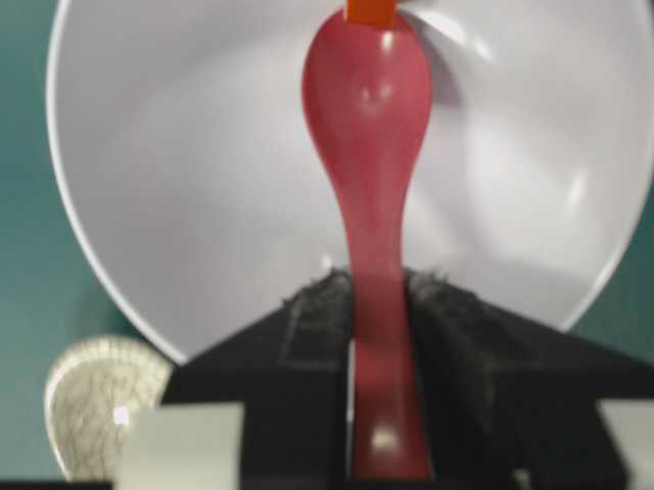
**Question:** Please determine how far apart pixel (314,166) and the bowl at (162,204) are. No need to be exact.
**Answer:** Roughly 0.05 m in a straight line.

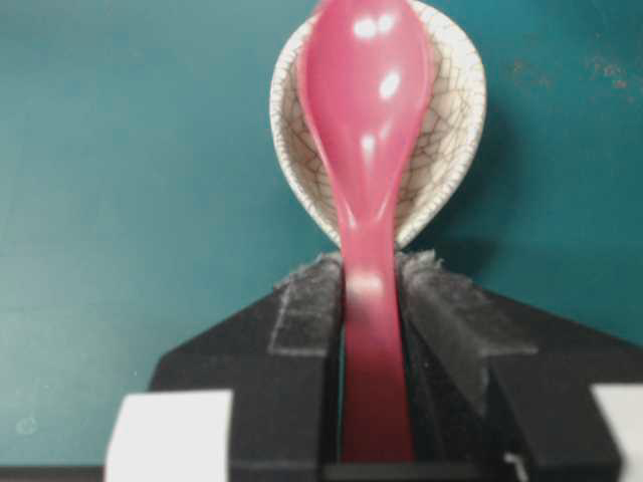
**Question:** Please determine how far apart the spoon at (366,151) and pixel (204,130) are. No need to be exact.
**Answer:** Roughly 0.07 m in a straight line.

